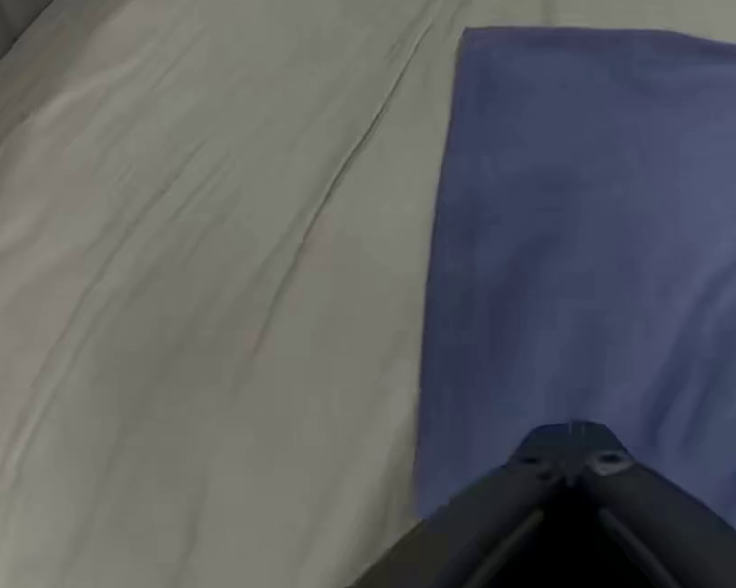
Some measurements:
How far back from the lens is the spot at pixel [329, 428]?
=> roughly 21.3 cm
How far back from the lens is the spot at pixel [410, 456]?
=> roughly 19.8 cm
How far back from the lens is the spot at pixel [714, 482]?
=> roughly 15.6 cm
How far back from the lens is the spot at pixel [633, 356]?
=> roughly 18.6 cm
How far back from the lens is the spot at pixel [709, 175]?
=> roughly 20.9 cm
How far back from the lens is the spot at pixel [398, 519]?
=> roughly 19.0 cm
